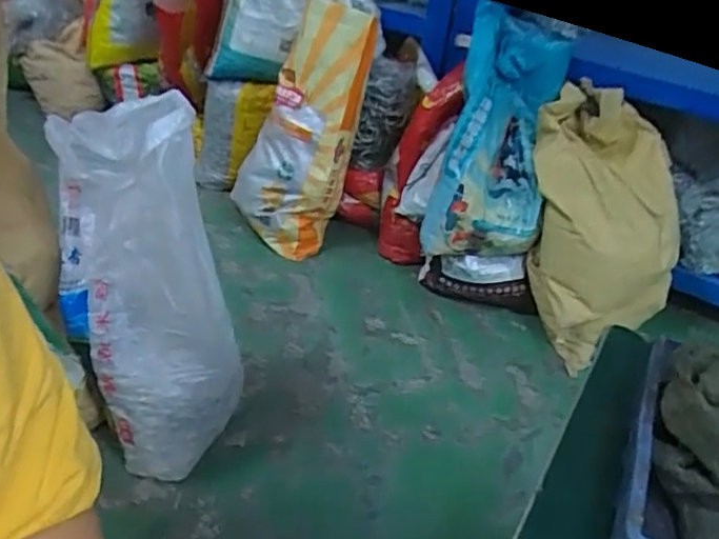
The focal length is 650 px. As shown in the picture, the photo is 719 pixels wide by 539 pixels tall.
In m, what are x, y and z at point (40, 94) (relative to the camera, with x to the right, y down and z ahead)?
(-1.207, -0.663, 2.457)

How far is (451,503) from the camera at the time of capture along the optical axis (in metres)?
1.13

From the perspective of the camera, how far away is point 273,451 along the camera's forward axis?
121.9cm

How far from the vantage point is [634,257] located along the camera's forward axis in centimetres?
137.6

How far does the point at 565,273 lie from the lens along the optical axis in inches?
54.87

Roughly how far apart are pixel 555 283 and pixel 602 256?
0.14 m

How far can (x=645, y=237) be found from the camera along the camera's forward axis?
1.39m

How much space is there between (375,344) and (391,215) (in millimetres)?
375

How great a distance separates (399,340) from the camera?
150.6 cm

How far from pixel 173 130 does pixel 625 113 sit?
966mm

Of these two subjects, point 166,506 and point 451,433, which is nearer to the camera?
point 166,506

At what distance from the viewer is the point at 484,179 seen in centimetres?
150.2

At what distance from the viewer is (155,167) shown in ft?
3.48

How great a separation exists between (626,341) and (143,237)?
2.845 feet

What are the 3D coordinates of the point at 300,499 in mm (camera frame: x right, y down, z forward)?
(-105, 409, 1155)

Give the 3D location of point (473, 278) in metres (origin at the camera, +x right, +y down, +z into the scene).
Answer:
(0.273, 0.022, 1.563)

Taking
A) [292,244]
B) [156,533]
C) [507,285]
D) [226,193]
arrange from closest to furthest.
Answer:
[156,533]
[507,285]
[292,244]
[226,193]

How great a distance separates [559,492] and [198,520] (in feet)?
2.97

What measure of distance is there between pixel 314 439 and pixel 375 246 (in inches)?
26.56

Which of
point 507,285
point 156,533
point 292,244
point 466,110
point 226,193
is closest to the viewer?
point 156,533

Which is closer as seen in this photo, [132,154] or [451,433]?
[132,154]

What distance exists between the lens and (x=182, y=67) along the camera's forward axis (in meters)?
2.48

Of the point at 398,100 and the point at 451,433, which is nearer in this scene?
the point at 451,433
